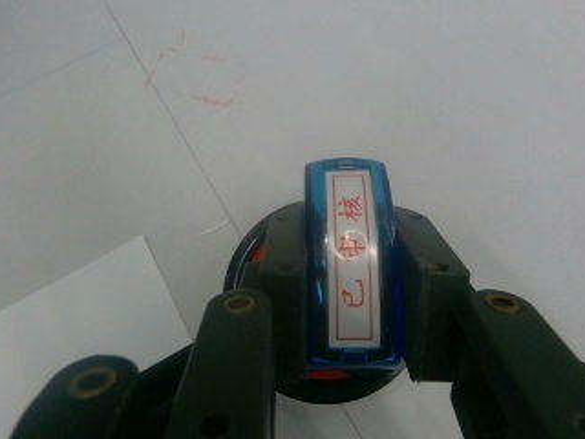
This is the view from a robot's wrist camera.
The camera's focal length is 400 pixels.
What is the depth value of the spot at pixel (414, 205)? About 15.6 cm
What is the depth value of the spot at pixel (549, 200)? About 15.2 cm
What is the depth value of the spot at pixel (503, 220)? About 15.1 cm
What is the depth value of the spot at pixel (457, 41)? About 18.3 cm
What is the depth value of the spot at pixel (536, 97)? About 16.9 cm
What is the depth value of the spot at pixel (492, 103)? About 17.0 cm
